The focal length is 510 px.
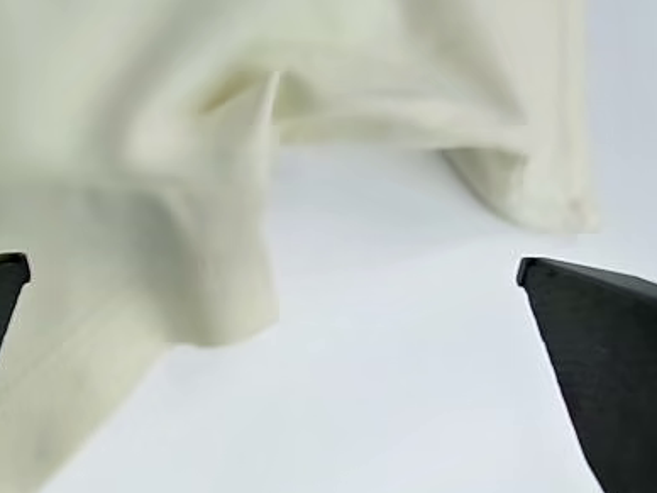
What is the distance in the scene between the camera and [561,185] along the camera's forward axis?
10.96 inches

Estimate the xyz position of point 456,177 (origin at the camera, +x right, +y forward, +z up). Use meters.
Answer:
(0.053, 0.219, 0.029)

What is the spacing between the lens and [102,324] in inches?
4.84

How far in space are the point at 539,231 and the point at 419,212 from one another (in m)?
0.090

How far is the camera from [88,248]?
0.121 meters

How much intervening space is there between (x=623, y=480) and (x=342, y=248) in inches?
4.30

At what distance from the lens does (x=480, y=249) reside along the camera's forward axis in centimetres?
22.9

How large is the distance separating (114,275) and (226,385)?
0.044 meters

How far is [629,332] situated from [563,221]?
222 millimetres

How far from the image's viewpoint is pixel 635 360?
0.072 metres

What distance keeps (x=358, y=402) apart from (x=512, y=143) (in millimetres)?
142

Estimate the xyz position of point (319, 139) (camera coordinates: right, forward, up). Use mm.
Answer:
(-3, 167, 35)

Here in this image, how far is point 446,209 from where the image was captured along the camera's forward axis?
21.4cm

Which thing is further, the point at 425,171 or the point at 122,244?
the point at 425,171

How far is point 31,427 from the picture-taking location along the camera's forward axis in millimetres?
112

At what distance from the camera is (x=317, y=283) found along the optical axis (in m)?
0.167

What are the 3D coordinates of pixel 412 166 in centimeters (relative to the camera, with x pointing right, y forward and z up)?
(3.2, 20.1, 3.1)

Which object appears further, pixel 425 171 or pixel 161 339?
pixel 425 171

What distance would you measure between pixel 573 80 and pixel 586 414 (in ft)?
0.832

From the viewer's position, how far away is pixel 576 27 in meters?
0.298
